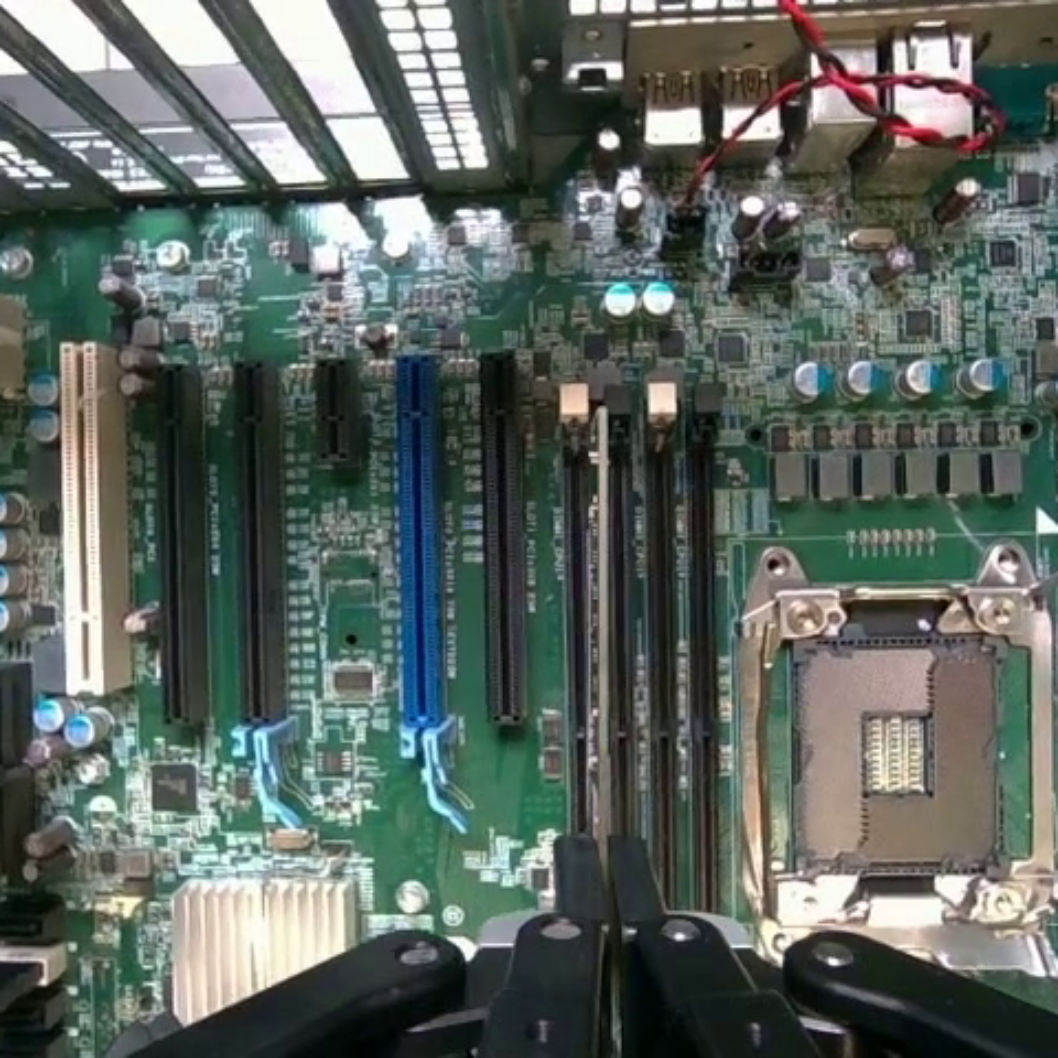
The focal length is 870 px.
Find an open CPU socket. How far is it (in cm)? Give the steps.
Location: (898, 752)
Edge pixels: (739, 757), (1054, 757)
Apparent span = 1054 − 739 = 315 px
True span ≈ 7.7 cm
Depth = focal length × true span / apparent span = 870 × 7.7 / 315 = 21.3 cm
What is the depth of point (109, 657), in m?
0.211
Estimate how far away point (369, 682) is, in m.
0.220
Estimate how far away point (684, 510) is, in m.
0.216
